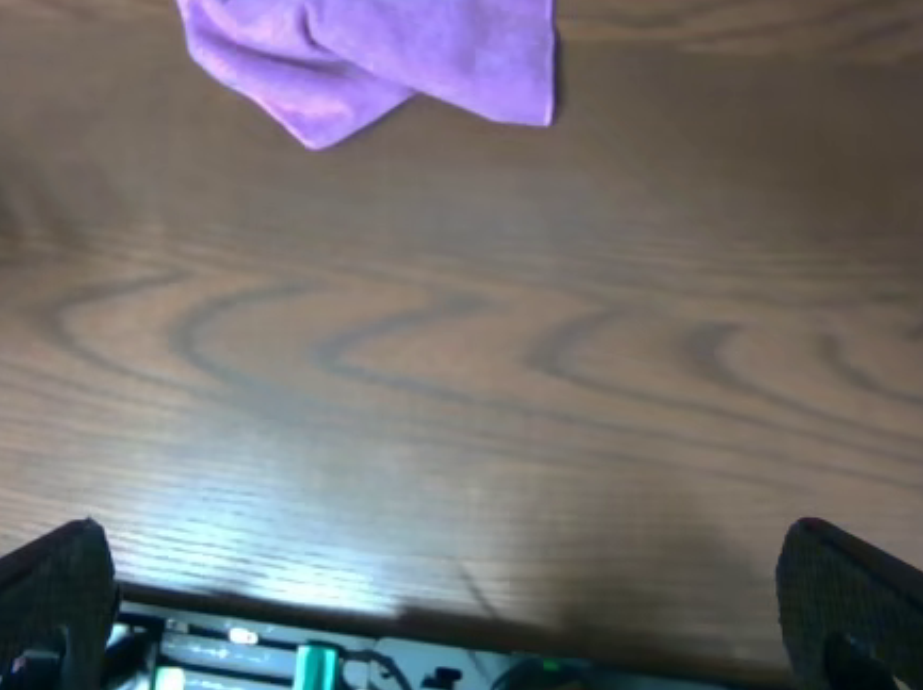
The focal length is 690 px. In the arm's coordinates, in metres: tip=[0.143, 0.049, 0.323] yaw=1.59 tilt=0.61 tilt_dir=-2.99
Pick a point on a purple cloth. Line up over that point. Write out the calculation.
Purple cloth: at (335, 26)
Where the gripper would land: (486, 475)
Offset right in the image: about -0.090 m
Offset up in the image: about 0.270 m
Image right, in the arm's axes = (cos(yaw), sin(yaw)) = (cos(1.59), sin(1.59)) = (-0.019, 1.000)
Image up, in the arm's axes = (-sin(yaw), cos(yaw)) = (-1.000, -0.019)
Move = offset right * image right + offset up * image up = -0.090 * (-0.019, 1.000) + 0.270 * (-1.000, -0.019) = (-0.268, -0.095) m
Target = tip + move = (0.143, 0.049) + (-0.268, -0.095) = (-0.125, -0.046) m
Length of the move = sqrt((-0.268)^2 + (-0.095)^2) = 0.284 m
Lined up before moving (within 0.02 m)? 0.284 >= 0.02, so no
